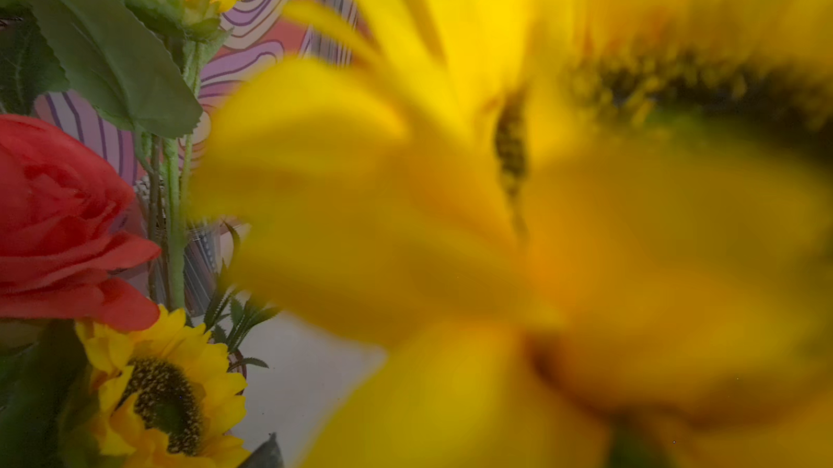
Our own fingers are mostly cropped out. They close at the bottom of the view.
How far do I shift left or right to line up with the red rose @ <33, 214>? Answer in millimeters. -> left 128 millimeters
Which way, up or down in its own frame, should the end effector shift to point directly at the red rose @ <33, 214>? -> up
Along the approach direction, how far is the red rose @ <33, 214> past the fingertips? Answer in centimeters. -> 4.1 centimeters
